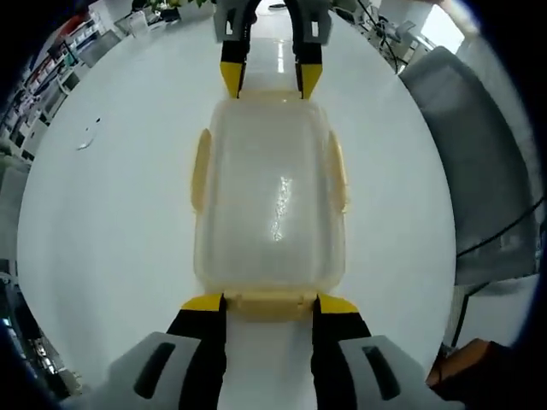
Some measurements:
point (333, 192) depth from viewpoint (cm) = 14.6
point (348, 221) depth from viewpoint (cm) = 15.6
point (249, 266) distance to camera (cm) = 12.5
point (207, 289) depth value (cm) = 13.0
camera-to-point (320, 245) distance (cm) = 13.3
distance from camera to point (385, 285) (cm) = 14.2
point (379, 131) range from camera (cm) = 18.7
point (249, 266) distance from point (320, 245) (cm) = 5.5
